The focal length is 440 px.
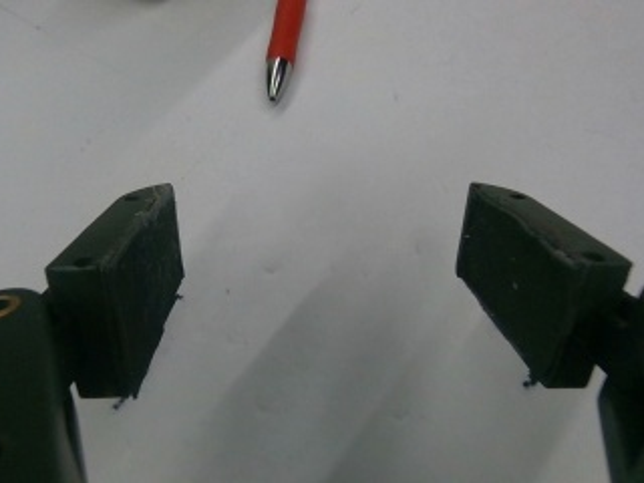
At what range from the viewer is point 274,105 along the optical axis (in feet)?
0.55

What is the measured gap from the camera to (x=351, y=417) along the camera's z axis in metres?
0.12

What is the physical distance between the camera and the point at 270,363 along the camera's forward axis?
124 mm

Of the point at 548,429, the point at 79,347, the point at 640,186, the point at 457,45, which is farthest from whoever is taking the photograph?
the point at 457,45

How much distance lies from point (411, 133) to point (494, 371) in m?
0.08

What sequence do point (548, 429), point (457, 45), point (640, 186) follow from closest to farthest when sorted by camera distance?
point (548, 429) → point (640, 186) → point (457, 45)

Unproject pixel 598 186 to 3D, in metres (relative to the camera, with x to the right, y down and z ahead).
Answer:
(0.084, -0.017, 0.137)

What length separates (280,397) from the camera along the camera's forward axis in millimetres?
120

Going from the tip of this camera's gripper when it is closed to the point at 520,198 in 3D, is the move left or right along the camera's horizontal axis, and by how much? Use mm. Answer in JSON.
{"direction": "right", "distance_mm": 44}

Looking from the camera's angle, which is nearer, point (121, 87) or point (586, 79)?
point (586, 79)

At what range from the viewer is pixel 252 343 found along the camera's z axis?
0.13 meters

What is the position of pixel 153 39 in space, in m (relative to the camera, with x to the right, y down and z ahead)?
(-0.076, -0.091, 0.193)

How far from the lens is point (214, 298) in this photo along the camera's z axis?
13.5cm

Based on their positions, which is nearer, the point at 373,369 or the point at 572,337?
the point at 572,337

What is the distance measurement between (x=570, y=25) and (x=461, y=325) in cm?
12.4

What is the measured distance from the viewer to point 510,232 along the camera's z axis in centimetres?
9.0

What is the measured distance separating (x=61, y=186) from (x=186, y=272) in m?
0.07

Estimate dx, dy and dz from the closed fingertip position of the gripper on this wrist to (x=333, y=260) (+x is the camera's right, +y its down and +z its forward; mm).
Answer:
(5, 10, 28)

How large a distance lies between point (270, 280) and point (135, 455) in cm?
6.2

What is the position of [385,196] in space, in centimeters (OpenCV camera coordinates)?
(2.0, -1.5, 14.4)

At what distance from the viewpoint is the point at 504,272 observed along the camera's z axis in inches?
3.63

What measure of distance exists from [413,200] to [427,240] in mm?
15

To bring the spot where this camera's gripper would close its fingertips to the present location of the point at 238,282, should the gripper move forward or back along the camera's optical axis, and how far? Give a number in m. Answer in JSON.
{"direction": "forward", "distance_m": 0.029}

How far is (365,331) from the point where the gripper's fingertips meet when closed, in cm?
3.7

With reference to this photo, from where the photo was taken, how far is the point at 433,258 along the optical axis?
0.13 m

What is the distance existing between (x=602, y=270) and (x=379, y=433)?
68 millimetres

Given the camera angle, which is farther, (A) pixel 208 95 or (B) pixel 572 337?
(A) pixel 208 95
